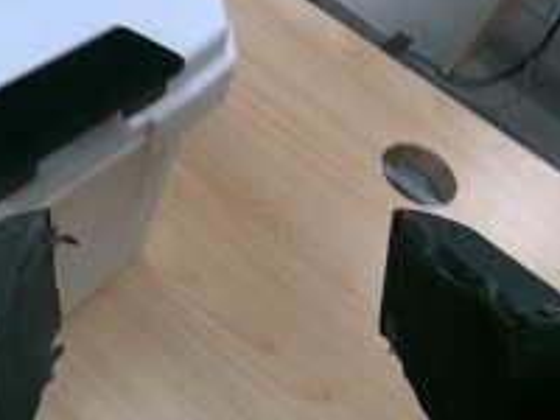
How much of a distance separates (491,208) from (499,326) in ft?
1.101

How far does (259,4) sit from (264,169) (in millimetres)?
157

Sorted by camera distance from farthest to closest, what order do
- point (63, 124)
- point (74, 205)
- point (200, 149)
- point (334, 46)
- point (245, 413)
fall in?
point (334, 46), point (200, 149), point (245, 413), point (74, 205), point (63, 124)

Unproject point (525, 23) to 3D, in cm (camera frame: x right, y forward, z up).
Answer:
(65.1, 179.9, 50.6)

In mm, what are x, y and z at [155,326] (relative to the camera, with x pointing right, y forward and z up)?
(-58, 277, -54)

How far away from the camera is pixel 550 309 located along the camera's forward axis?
0.076m

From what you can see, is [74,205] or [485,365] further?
[74,205]

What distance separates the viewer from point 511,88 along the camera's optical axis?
1.612 metres

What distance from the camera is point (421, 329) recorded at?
0.092m

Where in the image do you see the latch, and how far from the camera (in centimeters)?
[37, 107], 13.0 centimeters

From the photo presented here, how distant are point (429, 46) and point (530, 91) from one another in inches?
10.52

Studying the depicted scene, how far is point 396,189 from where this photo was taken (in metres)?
0.382

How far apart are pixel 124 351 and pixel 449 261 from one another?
0.678 ft

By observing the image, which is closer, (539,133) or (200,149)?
(200,149)

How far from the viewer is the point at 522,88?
64.09 inches

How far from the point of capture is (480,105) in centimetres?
153.3

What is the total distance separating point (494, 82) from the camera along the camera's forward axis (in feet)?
5.251

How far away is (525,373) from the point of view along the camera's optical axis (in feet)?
0.243
